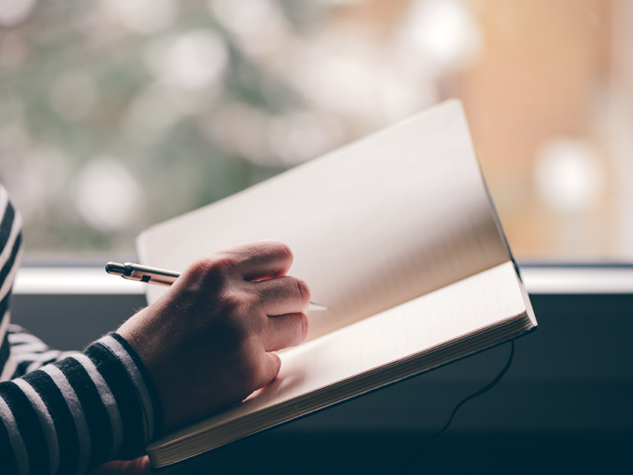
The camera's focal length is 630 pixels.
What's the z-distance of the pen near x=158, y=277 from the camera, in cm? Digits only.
35.6
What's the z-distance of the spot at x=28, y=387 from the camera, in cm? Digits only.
29.9
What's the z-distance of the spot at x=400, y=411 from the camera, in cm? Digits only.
51.9
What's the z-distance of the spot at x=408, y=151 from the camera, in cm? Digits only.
40.3
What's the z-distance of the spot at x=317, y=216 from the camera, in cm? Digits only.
41.1
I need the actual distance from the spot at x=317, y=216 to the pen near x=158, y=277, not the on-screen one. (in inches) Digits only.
4.5
